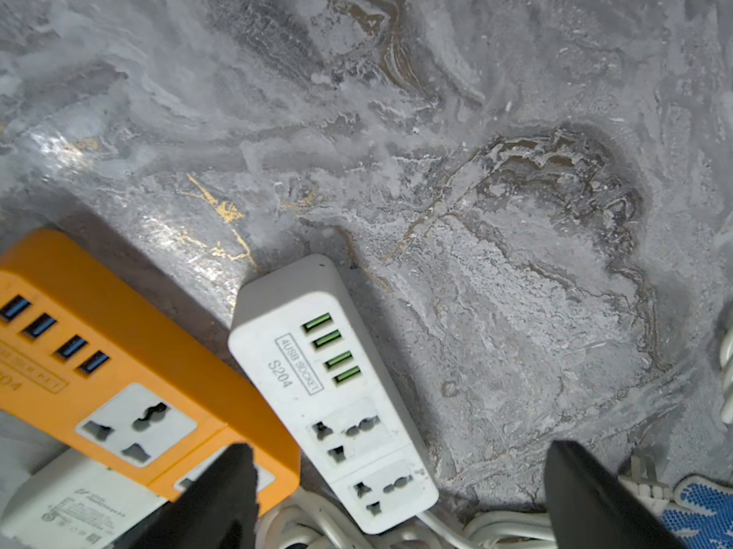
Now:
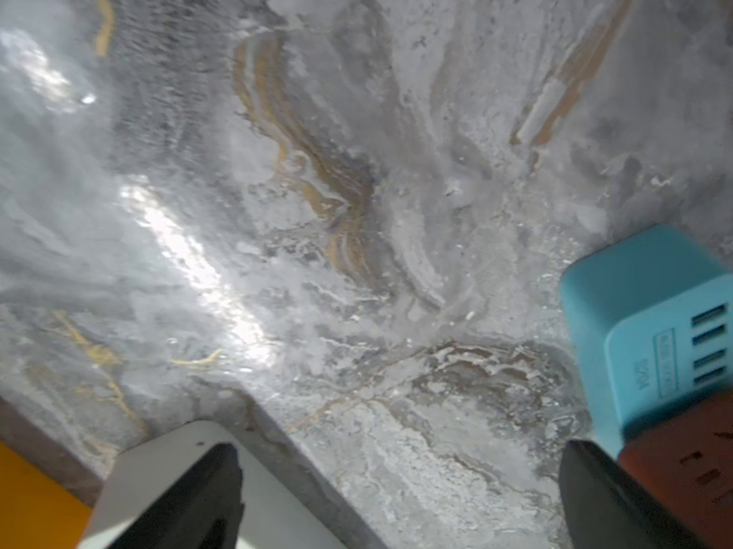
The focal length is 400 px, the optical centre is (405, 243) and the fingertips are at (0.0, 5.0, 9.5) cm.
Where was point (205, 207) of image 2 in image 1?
[282, 47]
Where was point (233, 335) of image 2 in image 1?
[323, 169]
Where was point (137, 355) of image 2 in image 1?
[255, 205]
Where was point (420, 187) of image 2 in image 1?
out of view
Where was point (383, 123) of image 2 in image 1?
out of view
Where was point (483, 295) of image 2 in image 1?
[514, 82]
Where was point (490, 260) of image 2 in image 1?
[513, 45]
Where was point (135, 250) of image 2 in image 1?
[238, 101]
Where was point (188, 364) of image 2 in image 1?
[294, 206]
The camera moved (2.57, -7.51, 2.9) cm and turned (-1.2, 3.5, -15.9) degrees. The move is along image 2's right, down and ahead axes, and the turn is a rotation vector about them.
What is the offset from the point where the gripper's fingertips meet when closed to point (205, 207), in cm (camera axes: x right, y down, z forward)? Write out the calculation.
Same point in image 1: (282, 47)
Lens distortion: small
Without the rotation = (282, 47) rotated by (1.2, -3.5, 15.9) degrees = (315, 3)
Shift in y = 3 - 207 = -204 px
Pixels from centre = 3 - 243 = -240 px
Depth = (focal length * move down - pixels from centre * move ahead) / shift = (400 * (-7.51) - (-240) * 2.9) / (-204) = (-3004 - (-696)) / (-204) = -2308 / (-204) = 11.3 cm
Right of the camera = (x - centre x) * depth / focal length = (205 - 405) * 11.3 / 400 = -5.7 cm
Down from the camera = (y - centre y) * depth / focal length = (207 - 243) * 11.3 / 400 = -1.0 cm
Offset = (right, down, depth) - fingertips = (-5.7, -1.0, 11.3) - (0.0, 5.0, 9.5) = (-5.7, -6.0, 1.8) cm
Between the fingers? no
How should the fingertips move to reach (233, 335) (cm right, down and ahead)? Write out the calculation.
Same point in image 1: (323, 169)
Lens distortion: small
Without the rotation = (323, 169) rotated by (1.2, -3.5, 15.9) degrees = (322, 136)
Shift in y = 136 - 335 = -199 px
Pixels from centre = 136 - 243 = -107 px
Depth = (focal length * move down - pixels from centre * move ahead) / shift = (400 * (-7.51) - (-107) * 2.9) / (-199) = (-3004 - (-310.3)) / (-199) = -2693.7 / (-199) = 13.5 cm
Right of the camera ≈ -5.8 cm
Down from the camera ≈ 2.9 cm
Offset = (right, down, depth) - fingertips = (-5.8, 2.9, 13.5) - (0.0, 5.0, 9.5) = (-5.8, -2.1, 4.0) cm
Between the fingers? no
